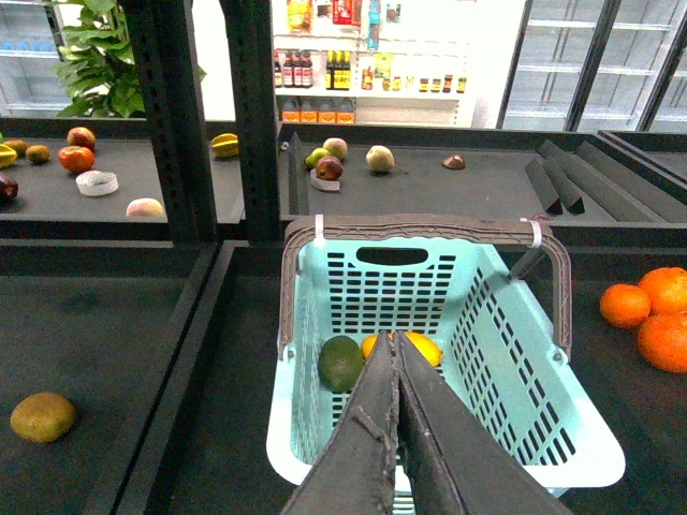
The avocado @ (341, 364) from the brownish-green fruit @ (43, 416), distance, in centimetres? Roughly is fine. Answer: 38 centimetres
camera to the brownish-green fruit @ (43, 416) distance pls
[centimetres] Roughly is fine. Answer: 53 centimetres
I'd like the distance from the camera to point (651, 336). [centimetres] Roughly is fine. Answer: 68 centimetres
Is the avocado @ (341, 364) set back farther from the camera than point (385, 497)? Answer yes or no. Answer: yes
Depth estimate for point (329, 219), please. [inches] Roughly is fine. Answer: 16 inches
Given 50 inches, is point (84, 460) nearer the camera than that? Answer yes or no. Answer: yes
